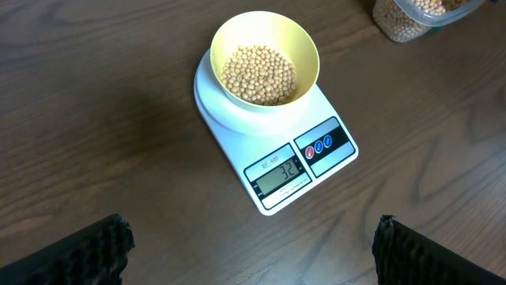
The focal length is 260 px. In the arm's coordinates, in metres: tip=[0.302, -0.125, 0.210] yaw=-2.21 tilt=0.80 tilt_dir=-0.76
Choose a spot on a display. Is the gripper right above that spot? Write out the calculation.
Display: at (285, 171)
Where the gripper would land: (231, 232)
Error right in the image ≈ 0.060 m
Error up in the image ≈ 0.070 m
Image right, in the arm's axes = (cos(yaw), sin(yaw)) = (cos(-2.21), sin(-2.21)) = (-0.597, -0.803)
Image up, in the arm's axes = (-sin(yaw), cos(yaw)) = (0.803, -0.597)
Move = error right × image right + error up × image up = 0.060 × (-0.597, -0.803) + 0.070 × (0.803, -0.597) = (0.020, -0.090) m
Goal = tip + move = (0.302, -0.125) + (0.020, -0.090) = (0.322, -0.215) m
Distance to move = √(0.020² + (-0.090)²) = 0.092 m
Lined up (within 0.02 m)? 0.092 ≥ 0.02, so no
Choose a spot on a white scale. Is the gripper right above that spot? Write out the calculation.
White scale: at (287, 150)
Where the gripper would land: (231, 232)
Error right in the image ≈ 0.063 m
Error up in the image ≈ 0.095 m
Image right, in the arm's axes = (cos(yaw), sin(yaw)) = (cos(-2.21), sin(-2.21)) = (-0.597, -0.803)
Image up, in the arm's axes = (-sin(yaw), cos(yaw)) = (0.803, -0.597)
Move = error right × image right + error up × image up = 0.063 × (-0.597, -0.803) + 0.095 × (0.803, -0.597) = (0.039, -0.107) m
Goal = tip + move = (0.302, -0.125) + (0.039, -0.107) = (0.341, -0.232) m
Distance to move = √(0.039² + (-0.107)²) = 0.114 m
Lined up (within 0.02 m)? 0.114 ≥ 0.02, so no
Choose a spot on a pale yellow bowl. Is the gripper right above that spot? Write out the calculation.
Pale yellow bowl: at (258, 28)
Where the gripper would land: (231, 232)
Error right in the image ≈ 0.020 m
Error up in the image ≈ 0.228 m
Image right, in the arm's axes = (cos(yaw), sin(yaw)) = (cos(-2.21), sin(-2.21)) = (-0.597, -0.803)
Image up, in the arm's axes = (-sin(yaw), cos(yaw)) = (0.803, -0.597)
Move = error right × image right + error up × image up = 0.020 × (-0.597, -0.803) + 0.228 × (0.803, -0.597) = (0.171, -0.152) m
Goal = tip + move = (0.302, -0.125) + (0.171, -0.152) = (0.473, -0.277) m
Distance to move = √(0.171² + (-0.152)²) = 0.229 m
Lined up (within 0.02 m)? 0.229 ≥ 0.02, so no
